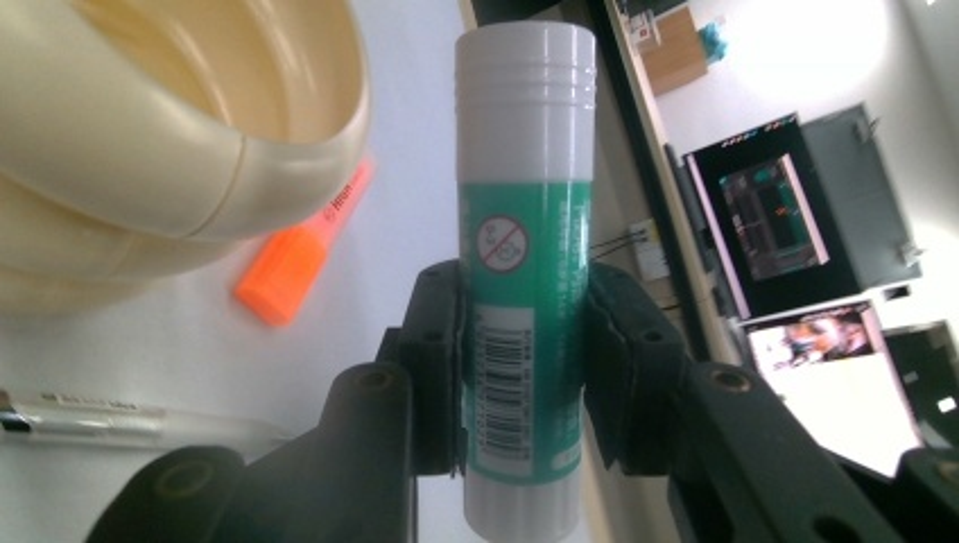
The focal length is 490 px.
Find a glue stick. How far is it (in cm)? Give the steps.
Location: (523, 62)
Opposite edges: (464, 281), (586, 281)
Size in the image = 586 - 464 = 122 px
Real size: about 2.2 cm
Distance = focal length * real size / size in the image = 490 * 2.2 / 122 = 8.8 cm
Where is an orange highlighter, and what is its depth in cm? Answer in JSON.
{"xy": [277, 279], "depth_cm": 19.4}
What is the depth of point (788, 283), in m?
1.597
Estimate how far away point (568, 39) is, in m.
0.081
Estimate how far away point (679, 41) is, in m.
3.996
